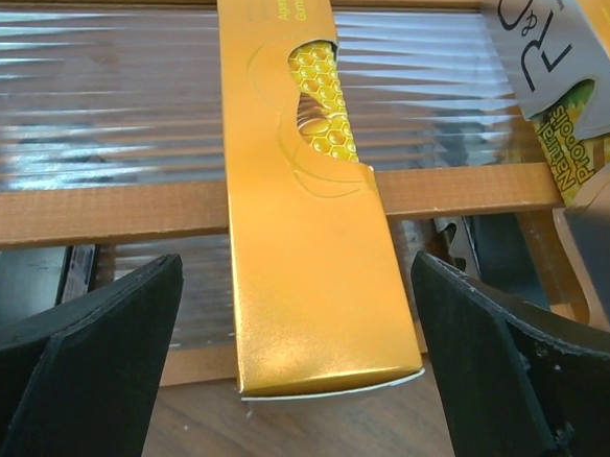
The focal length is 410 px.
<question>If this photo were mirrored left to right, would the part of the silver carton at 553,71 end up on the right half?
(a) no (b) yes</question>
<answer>a</answer>
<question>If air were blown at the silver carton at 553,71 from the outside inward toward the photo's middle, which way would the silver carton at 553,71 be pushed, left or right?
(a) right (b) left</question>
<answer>b</answer>
